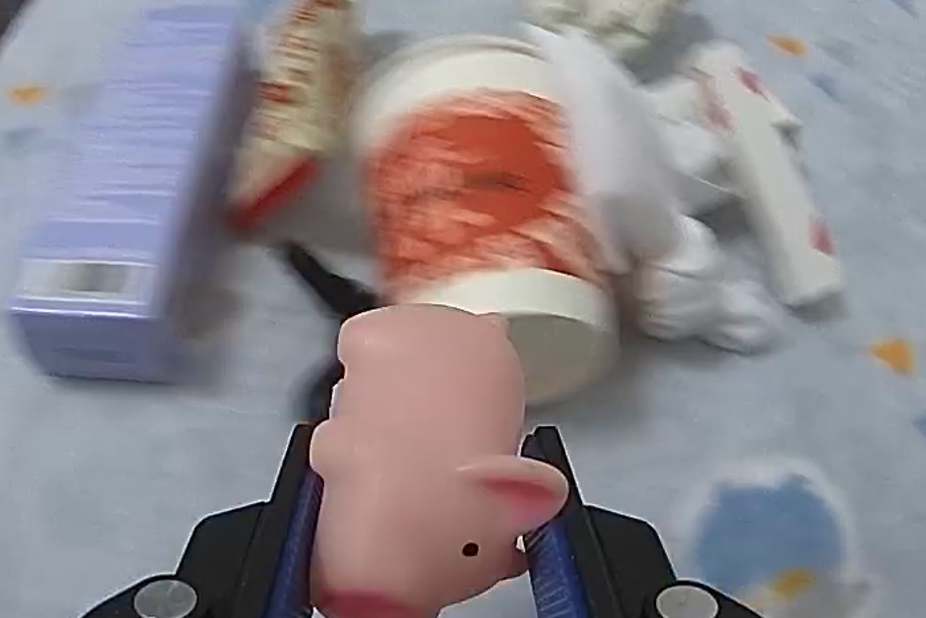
In terms of distance to the camera, which is greater: the purple box or the pink pig toy?
It's the purple box.
Tell me how wide the pink pig toy is. In metres, please.
I'd say 0.030 m.
